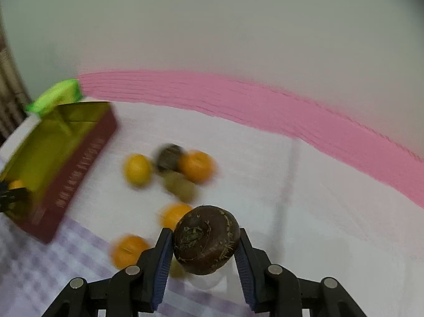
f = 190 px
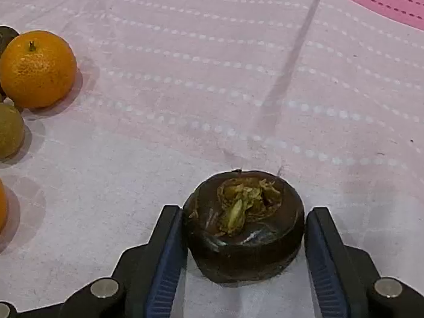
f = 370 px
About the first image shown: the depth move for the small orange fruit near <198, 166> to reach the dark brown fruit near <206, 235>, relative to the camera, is closer
